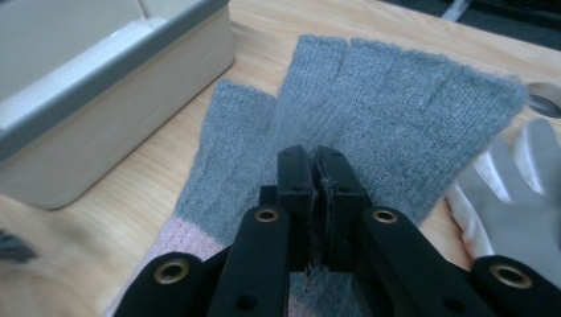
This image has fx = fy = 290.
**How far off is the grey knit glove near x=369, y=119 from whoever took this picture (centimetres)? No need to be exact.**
About 12 centimetres.

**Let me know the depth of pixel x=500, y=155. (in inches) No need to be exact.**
About 9 inches.

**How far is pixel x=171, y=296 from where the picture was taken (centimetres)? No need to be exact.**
About 5 centimetres.

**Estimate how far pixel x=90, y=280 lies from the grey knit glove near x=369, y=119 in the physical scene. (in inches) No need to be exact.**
About 9 inches.

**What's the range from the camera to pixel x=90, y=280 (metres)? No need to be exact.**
About 0.21 metres.

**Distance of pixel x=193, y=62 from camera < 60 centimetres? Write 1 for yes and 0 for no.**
1

